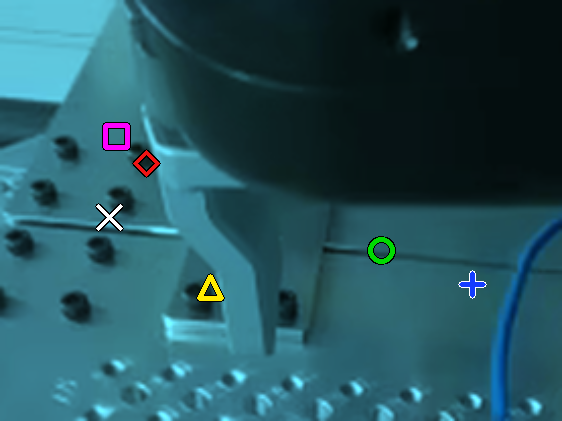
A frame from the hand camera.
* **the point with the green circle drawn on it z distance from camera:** 391 mm.
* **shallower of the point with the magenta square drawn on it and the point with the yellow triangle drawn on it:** The point with the yellow triangle drawn on it.
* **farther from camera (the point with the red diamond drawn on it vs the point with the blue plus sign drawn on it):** The point with the red diamond drawn on it.
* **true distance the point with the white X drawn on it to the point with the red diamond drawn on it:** 35 mm.
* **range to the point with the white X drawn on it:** 407 mm.
